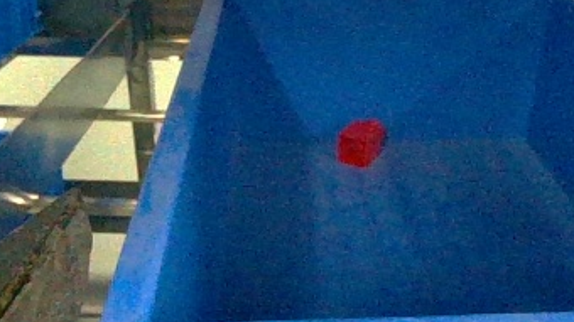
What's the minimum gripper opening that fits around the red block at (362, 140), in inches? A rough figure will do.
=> 2in
